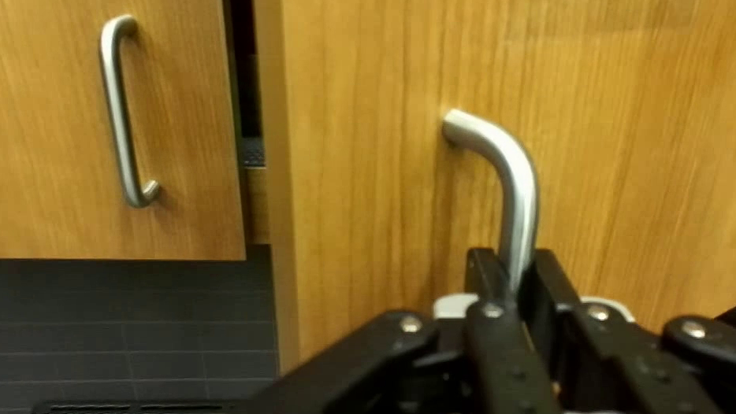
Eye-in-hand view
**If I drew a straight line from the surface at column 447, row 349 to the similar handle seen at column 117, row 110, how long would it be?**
The 3D distance between the surface at column 447, row 349 and the similar handle seen at column 117, row 110 comes to 244 mm.

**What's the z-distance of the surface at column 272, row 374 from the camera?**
Measured from the camera, the surface at column 272, row 374 is 787 mm away.

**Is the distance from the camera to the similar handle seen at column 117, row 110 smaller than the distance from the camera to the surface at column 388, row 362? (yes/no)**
no

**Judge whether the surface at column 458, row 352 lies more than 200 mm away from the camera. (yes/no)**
no

